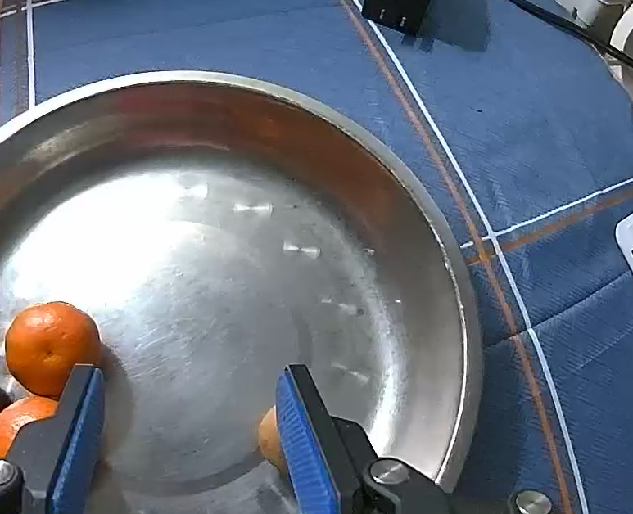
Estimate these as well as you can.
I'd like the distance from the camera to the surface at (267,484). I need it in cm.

roughly 18.0cm

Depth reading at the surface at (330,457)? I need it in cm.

roughly 8.5cm

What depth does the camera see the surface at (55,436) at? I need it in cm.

roughly 7.8cm

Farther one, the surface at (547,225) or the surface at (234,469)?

the surface at (547,225)

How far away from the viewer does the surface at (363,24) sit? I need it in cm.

roughly 28.3cm

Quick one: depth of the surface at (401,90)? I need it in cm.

roughly 26.5cm

